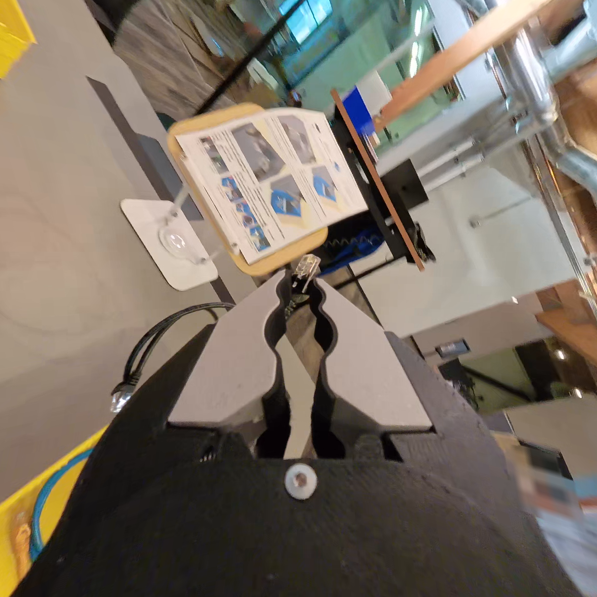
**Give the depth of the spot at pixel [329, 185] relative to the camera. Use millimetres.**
Maybe 648 millimetres.

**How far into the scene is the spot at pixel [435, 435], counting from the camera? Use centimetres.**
I'd estimate 6.1 centimetres.

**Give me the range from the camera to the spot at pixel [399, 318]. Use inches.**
The camera is 191.2 inches from the spot at pixel [399, 318].

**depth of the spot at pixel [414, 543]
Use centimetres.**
The depth is 4.2 centimetres.

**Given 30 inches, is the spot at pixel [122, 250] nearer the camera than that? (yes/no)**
Yes.

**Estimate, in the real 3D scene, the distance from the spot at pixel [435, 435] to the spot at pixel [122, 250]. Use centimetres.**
Approximately 60.4 centimetres.

